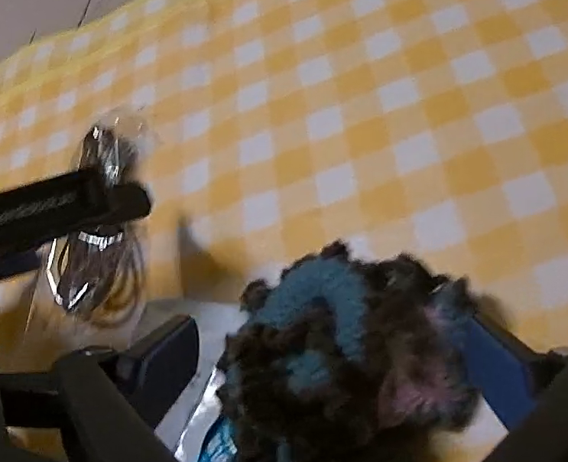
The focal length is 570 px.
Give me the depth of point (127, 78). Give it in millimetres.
Its depth is about 372 mm.
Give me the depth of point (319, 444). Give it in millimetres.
Its depth is about 153 mm.
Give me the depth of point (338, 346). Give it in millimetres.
Its depth is about 162 mm.
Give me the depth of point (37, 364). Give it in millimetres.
Its depth is about 283 mm.
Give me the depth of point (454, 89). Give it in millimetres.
Its depth is about 247 mm.
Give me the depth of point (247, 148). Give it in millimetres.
Its depth is about 289 mm.
